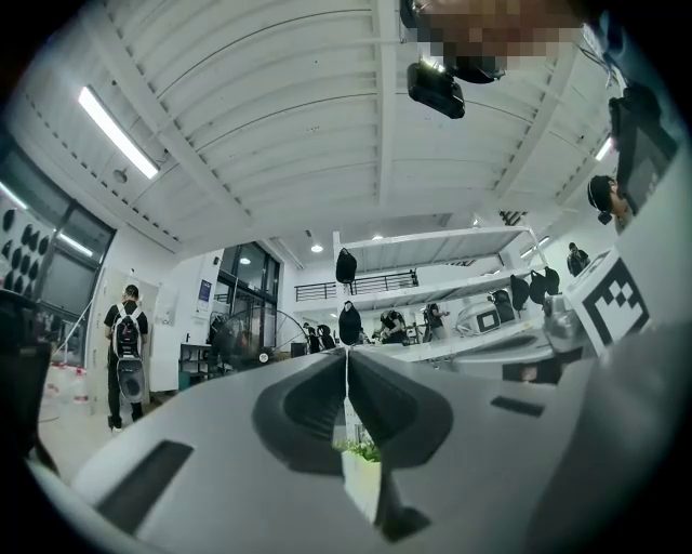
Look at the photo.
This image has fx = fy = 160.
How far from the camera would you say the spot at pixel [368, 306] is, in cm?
142
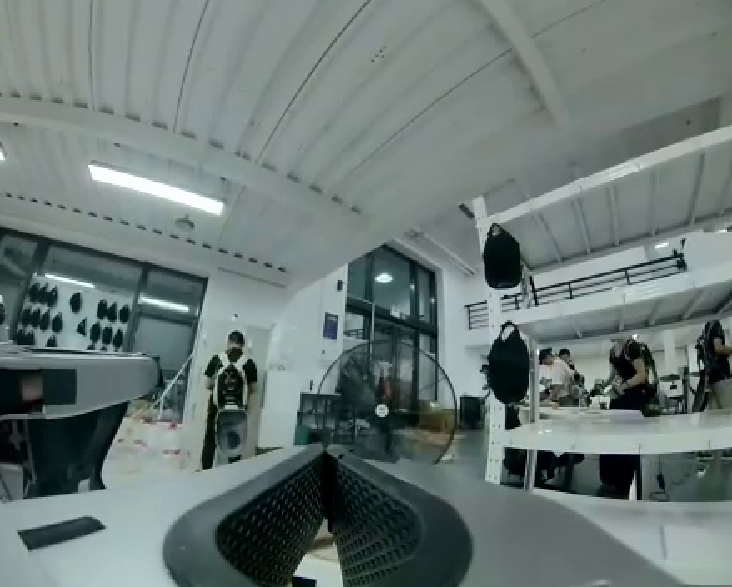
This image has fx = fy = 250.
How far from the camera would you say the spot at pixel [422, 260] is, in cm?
724
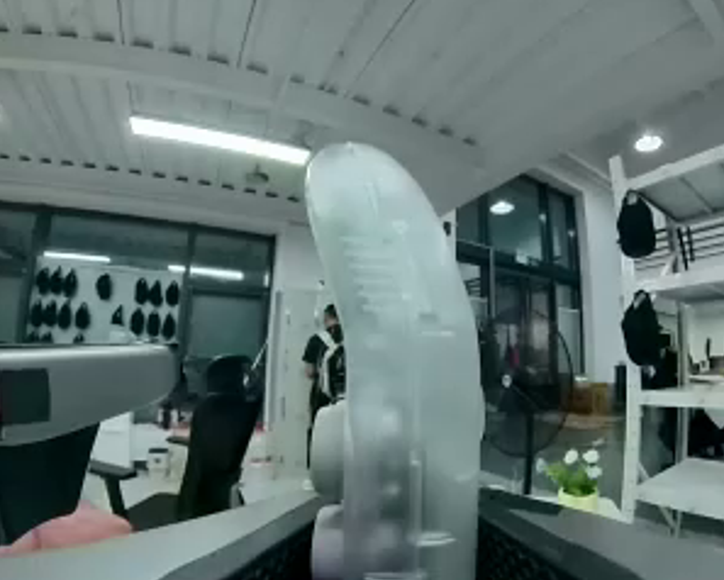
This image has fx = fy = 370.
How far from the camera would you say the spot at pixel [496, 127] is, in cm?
258
